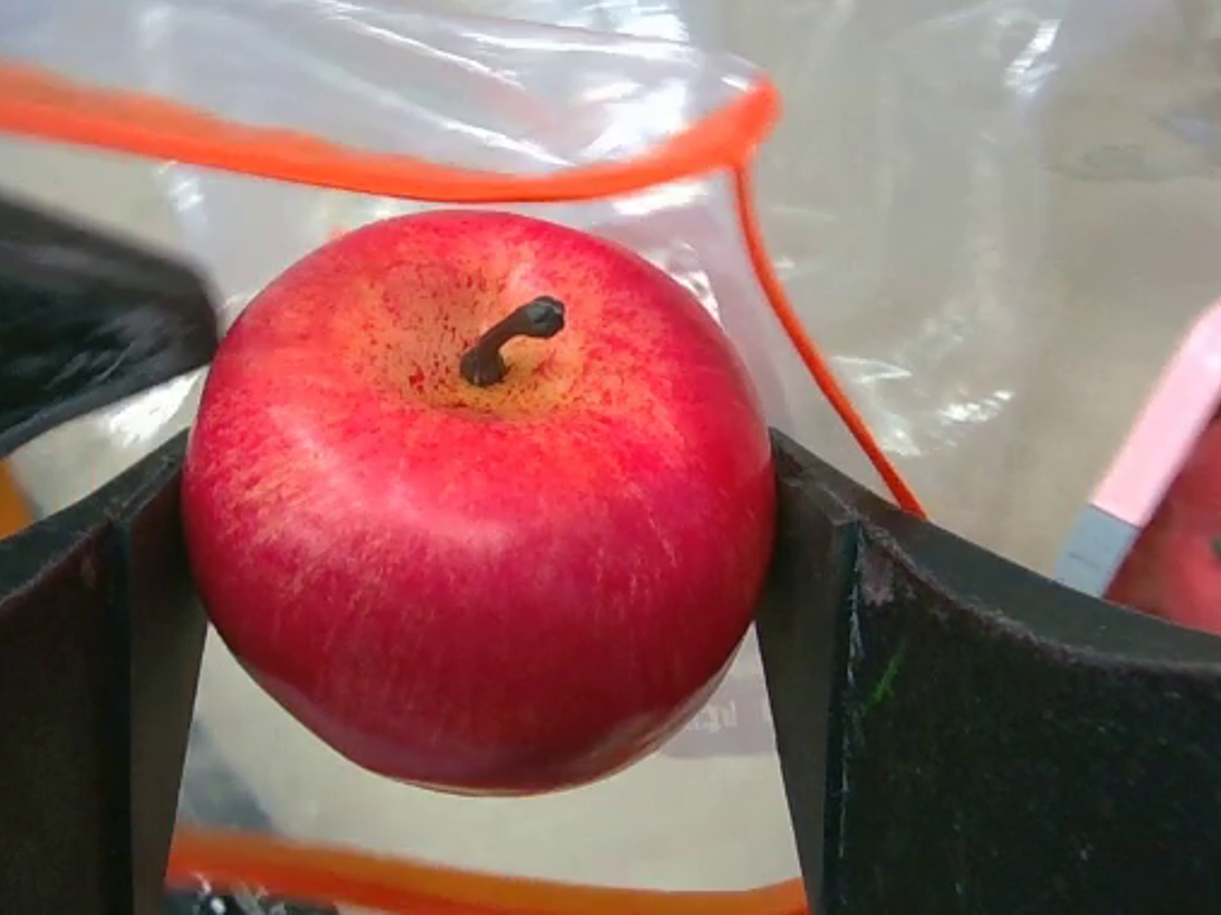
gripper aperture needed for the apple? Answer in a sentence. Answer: I'd say 71 millimeters.
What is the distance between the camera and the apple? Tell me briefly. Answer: Maybe 104 millimeters.
